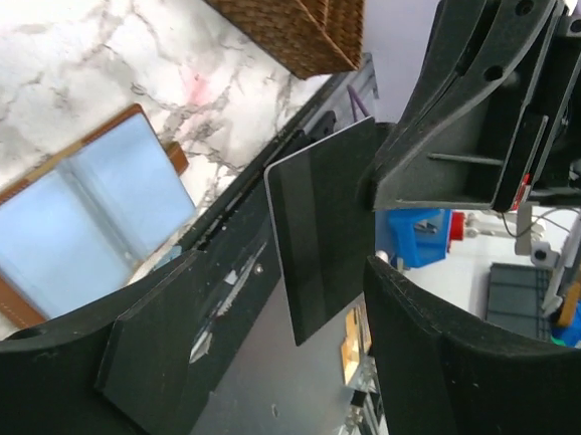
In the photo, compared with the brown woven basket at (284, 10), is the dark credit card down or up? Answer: down
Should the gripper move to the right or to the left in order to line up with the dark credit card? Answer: right
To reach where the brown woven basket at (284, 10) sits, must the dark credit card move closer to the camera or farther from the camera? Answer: farther
